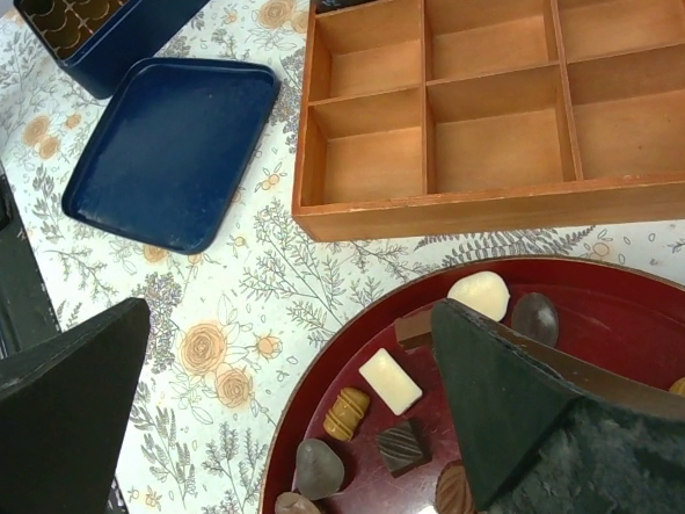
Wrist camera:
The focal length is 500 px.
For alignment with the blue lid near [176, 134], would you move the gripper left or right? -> I'm going with left.
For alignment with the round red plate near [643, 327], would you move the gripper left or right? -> I'm going with right.
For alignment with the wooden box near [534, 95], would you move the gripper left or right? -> I'm going with right.
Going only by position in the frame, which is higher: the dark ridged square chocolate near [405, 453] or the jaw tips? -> In the frame, the jaw tips appear higher than the dark ridged square chocolate near [405, 453].
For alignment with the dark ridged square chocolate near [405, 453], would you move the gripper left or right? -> I'm going with right.
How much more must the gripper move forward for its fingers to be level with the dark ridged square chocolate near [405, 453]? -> The dark ridged square chocolate near [405, 453] is 1.2 centimetres ahead.
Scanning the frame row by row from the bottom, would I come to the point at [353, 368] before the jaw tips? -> Yes.
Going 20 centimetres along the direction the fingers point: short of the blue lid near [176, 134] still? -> yes
